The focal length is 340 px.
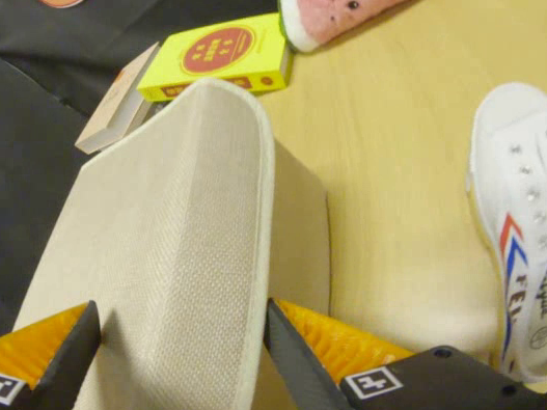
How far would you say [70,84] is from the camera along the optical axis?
2.786ft

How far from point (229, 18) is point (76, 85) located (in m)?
0.56

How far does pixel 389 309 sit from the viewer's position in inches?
9.19

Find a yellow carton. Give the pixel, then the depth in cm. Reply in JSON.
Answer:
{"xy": [221, 55], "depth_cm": 47.5}

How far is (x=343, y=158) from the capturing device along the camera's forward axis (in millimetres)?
347

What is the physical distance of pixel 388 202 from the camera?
0.936 feet

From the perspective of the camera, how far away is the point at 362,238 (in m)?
0.28

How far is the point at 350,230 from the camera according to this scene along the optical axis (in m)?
0.30

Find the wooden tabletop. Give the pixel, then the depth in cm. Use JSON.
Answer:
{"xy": [398, 149], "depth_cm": 30.6}

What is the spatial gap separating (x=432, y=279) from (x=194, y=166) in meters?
0.19

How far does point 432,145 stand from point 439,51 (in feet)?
0.50

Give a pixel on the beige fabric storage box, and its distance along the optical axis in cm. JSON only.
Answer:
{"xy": [304, 231], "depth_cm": 25.5}

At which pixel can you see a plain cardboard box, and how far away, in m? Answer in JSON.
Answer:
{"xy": [118, 108], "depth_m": 0.515}

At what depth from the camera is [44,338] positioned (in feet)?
0.31

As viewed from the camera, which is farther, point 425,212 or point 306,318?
point 425,212

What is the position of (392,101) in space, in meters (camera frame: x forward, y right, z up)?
(0.338, 0.138, 0.122)

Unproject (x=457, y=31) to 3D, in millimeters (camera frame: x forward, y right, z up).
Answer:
(309, 245, 218)

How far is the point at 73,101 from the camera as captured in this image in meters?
0.91

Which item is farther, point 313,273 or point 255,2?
point 255,2

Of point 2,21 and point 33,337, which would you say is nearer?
point 33,337

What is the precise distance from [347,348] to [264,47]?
480 millimetres
